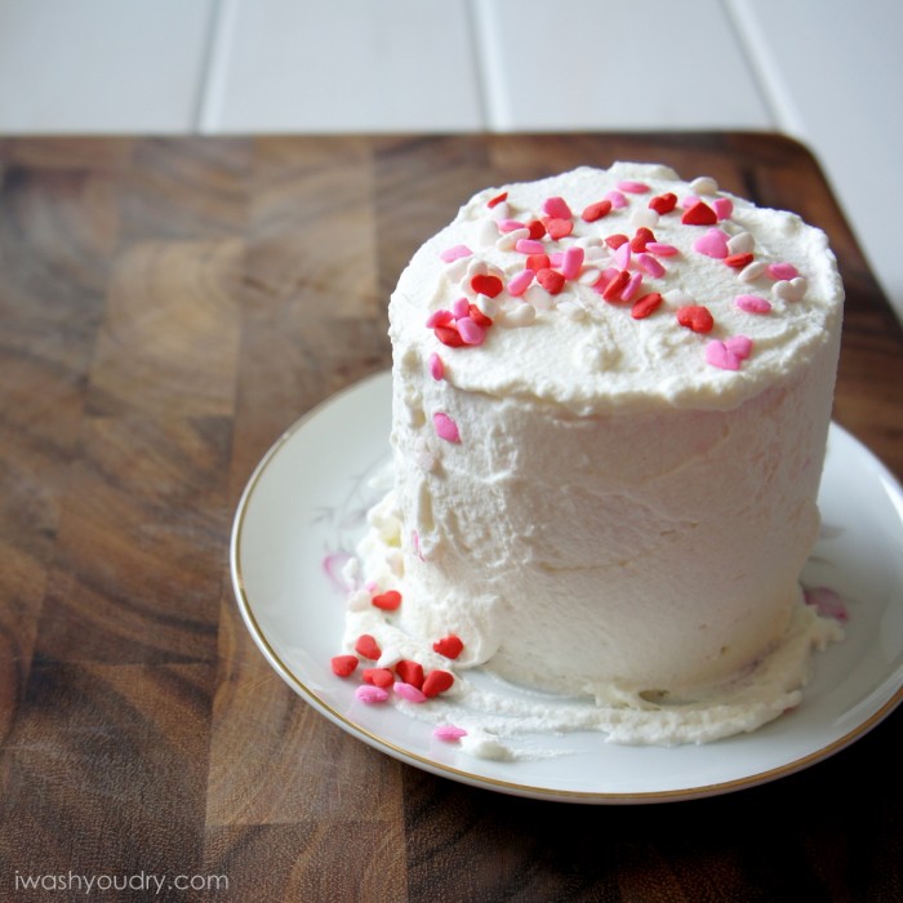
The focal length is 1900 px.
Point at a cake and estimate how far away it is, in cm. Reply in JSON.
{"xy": [603, 457], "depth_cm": 36.5}
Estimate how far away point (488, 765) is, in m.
0.377
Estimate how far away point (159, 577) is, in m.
0.444
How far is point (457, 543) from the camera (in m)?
0.391
